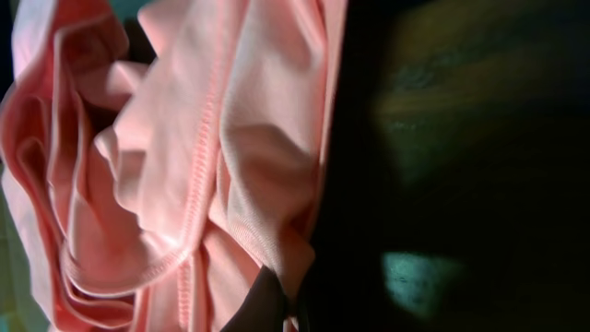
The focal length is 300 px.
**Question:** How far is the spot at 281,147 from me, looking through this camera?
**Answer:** 92 mm

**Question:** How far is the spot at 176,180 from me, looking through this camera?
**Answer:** 130 mm

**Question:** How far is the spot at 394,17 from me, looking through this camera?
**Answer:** 72 mm

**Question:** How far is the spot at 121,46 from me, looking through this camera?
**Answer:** 180 mm

